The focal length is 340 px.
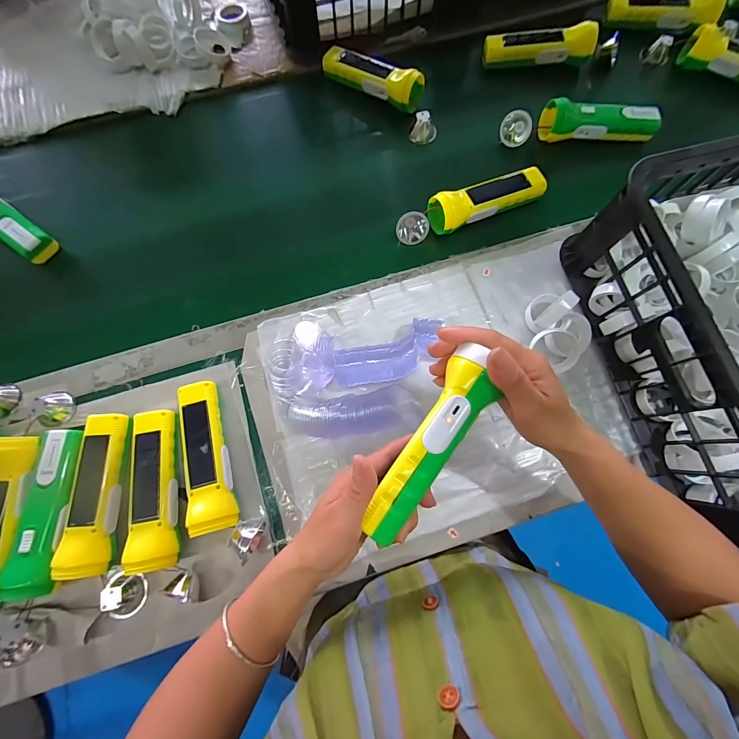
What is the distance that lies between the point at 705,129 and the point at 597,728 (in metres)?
0.887

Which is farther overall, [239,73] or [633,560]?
[239,73]

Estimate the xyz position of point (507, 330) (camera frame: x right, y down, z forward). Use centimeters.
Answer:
(17.7, -5.0, 44.0)

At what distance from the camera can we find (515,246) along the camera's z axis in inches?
18.75

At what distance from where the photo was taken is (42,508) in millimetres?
364

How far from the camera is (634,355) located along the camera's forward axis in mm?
403

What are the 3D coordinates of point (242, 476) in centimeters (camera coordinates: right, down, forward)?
(-14.7, 12.5, 40.0)

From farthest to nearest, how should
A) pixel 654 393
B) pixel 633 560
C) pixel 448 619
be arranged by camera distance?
pixel 654 393
pixel 633 560
pixel 448 619

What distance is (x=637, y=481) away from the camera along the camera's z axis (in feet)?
0.884

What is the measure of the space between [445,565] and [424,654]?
148 mm

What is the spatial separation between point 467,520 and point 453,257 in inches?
13.30

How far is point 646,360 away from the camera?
39.8 cm

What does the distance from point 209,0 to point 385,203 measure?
488mm

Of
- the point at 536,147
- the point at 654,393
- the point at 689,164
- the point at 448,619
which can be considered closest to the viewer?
the point at 448,619

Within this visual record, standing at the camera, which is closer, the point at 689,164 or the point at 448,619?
the point at 448,619

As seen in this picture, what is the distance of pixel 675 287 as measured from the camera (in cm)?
32.5

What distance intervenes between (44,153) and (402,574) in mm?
808

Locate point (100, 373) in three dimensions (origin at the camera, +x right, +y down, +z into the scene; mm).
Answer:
(-339, 5, 435)

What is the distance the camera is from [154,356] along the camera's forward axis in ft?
1.445

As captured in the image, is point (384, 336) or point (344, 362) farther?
point (384, 336)

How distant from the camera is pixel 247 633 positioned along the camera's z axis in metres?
0.254

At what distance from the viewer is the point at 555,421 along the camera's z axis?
255 millimetres

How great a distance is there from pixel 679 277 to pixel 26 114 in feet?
3.073
